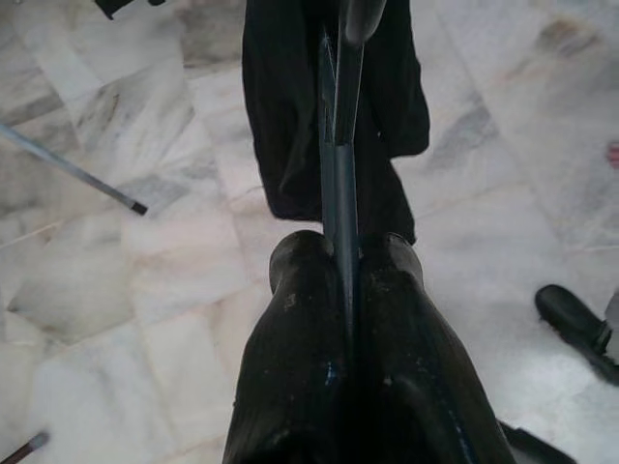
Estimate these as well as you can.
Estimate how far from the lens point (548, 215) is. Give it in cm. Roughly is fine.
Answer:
Roughly 76 centimetres
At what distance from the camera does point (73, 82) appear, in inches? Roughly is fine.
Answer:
Roughly 43 inches
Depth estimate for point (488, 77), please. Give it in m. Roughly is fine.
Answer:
Roughly 0.87 metres
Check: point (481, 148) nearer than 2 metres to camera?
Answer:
Yes
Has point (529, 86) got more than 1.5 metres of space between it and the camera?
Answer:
No
